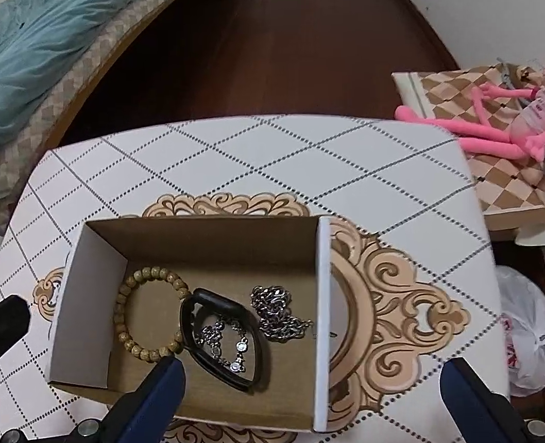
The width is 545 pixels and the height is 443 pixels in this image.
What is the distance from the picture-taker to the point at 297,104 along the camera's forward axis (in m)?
1.032

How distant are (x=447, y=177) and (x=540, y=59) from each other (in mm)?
663

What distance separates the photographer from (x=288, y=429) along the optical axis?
5.03 inches

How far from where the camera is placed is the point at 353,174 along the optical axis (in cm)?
28.8

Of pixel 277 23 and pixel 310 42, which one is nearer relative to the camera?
pixel 310 42

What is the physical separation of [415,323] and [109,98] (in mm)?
1487

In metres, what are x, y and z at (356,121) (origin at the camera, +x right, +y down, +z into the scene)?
(0.087, -0.110, 0.324)

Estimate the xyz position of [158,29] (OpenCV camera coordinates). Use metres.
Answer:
(-0.719, -1.189, 1.604)

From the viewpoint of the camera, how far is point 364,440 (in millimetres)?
173

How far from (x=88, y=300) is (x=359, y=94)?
3.502 feet

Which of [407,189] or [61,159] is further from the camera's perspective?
[61,159]

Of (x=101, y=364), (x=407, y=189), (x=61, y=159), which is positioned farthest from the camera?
(x=61, y=159)

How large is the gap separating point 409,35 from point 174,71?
3.664 ft

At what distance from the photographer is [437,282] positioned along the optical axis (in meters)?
0.225

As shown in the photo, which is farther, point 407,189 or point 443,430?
point 407,189

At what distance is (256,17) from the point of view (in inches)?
58.93

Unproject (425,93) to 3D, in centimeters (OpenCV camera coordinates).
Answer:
(35.7, -32.6, 66.7)

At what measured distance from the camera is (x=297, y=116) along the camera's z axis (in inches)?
13.32

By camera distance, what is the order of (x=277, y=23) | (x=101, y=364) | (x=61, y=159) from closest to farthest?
(x=101, y=364)
(x=61, y=159)
(x=277, y=23)

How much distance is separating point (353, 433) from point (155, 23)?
2.247 metres

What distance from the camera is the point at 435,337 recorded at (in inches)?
8.02

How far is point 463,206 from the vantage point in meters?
0.258

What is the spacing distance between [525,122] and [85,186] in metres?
0.788
